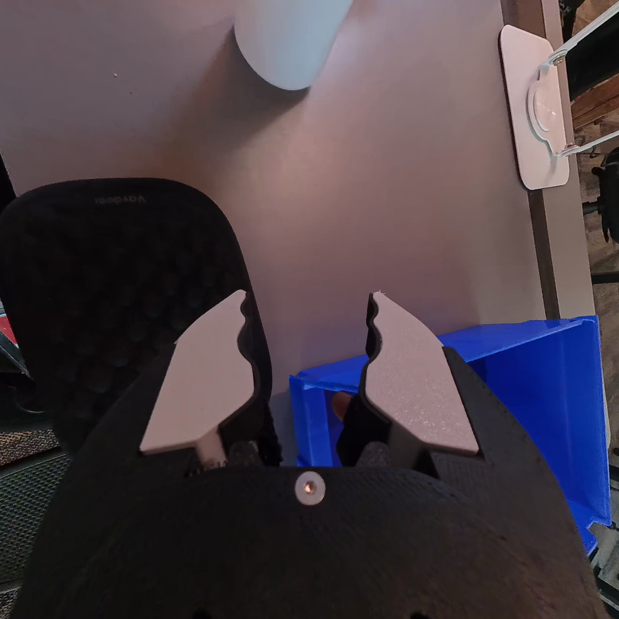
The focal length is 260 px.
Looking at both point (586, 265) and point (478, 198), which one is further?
point (586, 265)

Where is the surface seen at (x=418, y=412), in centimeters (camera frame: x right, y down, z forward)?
(2.9, 2.7, 6.9)

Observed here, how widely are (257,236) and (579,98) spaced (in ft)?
9.476

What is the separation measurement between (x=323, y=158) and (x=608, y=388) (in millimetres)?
3484

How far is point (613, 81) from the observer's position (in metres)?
1.693

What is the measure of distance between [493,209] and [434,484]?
1.357ft

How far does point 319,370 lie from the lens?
20.5 centimetres

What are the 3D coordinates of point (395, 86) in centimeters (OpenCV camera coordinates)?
(9.0, -23.5, 27.3)

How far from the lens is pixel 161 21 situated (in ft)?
0.580

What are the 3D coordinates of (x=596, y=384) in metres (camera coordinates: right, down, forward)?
(0.280, 0.073, 0.253)

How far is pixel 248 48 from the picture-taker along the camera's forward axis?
0.193 metres

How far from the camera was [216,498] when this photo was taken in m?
0.049

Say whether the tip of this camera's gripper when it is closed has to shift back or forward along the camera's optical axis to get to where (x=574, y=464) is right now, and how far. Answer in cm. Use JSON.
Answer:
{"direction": "forward", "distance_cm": 13.1}

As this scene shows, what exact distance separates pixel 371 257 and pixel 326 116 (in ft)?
0.438

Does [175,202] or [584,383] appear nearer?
[175,202]

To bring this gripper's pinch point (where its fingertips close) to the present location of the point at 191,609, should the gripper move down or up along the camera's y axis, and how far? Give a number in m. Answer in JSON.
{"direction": "down", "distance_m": 0.051}

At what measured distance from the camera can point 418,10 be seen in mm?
290

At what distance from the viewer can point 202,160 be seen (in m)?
0.189

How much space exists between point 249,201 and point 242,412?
0.177 meters

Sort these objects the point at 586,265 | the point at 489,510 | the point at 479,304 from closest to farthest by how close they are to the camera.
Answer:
the point at 489,510 < the point at 479,304 < the point at 586,265

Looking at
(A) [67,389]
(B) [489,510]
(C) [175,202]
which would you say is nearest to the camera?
(B) [489,510]

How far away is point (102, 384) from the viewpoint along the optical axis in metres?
0.146

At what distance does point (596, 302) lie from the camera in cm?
222.7

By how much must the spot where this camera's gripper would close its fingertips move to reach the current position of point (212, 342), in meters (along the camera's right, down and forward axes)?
(-0.032, 0.020, -0.053)

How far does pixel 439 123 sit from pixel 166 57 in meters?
0.284

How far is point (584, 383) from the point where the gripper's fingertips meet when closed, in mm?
313

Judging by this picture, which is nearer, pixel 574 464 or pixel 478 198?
pixel 574 464
